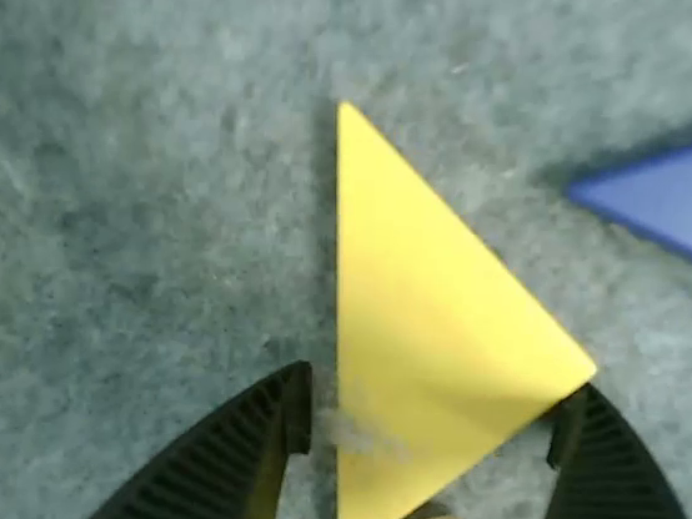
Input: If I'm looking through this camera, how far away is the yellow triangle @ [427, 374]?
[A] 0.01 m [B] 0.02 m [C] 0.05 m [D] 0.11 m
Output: [D]
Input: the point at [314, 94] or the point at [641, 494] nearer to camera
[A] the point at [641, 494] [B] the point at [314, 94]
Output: [A]
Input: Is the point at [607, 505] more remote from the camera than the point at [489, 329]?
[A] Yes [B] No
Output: [B]
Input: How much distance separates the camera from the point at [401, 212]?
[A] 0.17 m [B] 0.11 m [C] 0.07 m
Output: [B]
